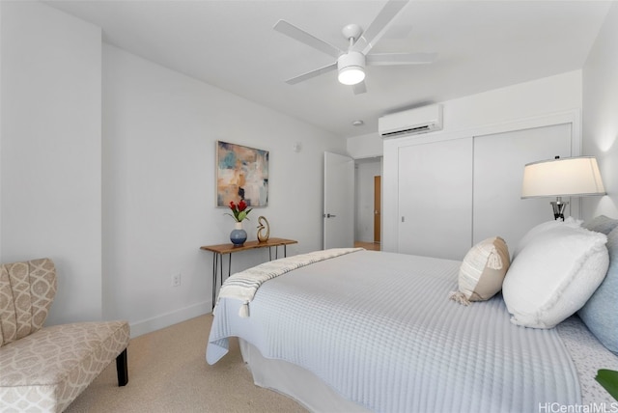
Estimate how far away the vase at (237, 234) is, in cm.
268.8
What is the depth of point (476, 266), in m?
1.166
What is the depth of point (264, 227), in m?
3.154
